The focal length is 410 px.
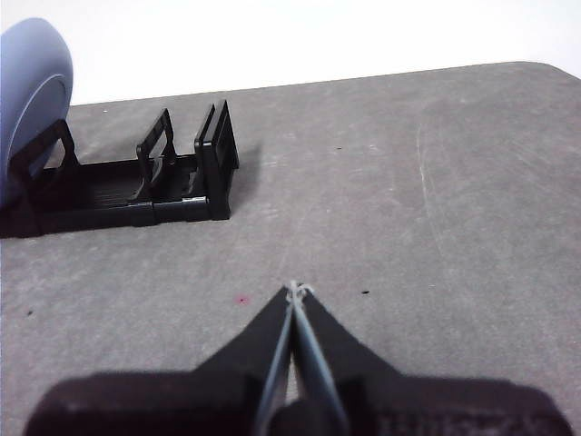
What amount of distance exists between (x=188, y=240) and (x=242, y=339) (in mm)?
284

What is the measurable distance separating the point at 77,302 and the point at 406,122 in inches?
16.76

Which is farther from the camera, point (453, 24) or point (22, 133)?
point (453, 24)

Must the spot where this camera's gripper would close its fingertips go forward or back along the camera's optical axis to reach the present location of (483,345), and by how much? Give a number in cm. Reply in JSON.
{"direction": "forward", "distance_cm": 11.1}

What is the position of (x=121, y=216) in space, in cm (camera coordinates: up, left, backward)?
(0.0, 16.6, -38.6)

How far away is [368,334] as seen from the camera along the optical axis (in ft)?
0.851

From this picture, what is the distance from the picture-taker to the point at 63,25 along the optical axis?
0.674 m

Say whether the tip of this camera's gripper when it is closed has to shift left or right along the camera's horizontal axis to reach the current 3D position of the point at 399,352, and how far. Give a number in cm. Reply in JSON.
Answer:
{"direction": "right", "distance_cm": 6.1}

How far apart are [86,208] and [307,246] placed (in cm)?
21.3

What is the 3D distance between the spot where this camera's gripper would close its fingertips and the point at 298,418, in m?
0.038

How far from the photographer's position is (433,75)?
686 millimetres

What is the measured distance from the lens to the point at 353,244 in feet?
1.101

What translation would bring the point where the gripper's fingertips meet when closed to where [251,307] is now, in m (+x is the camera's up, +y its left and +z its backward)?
(-0.038, 0.033, -0.155)

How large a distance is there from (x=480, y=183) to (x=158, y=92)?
0.577 m

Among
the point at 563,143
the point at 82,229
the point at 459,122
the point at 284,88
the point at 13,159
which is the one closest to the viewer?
the point at 13,159

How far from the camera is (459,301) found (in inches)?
10.82

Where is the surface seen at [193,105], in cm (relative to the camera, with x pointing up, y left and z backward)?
(18.3, 17.2, -67.7)

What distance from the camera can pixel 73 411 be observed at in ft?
0.168

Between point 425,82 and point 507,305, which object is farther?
point 425,82

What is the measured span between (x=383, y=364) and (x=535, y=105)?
0.566 metres

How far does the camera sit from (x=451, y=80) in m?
0.658

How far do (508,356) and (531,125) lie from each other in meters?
0.349

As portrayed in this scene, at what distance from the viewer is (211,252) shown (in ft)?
1.135

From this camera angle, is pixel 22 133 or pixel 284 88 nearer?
pixel 22 133

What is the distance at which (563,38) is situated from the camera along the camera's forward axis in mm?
680

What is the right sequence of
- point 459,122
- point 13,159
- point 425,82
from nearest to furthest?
point 13,159
point 459,122
point 425,82

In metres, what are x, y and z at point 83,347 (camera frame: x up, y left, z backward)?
(-0.087, 0.142, -0.272)
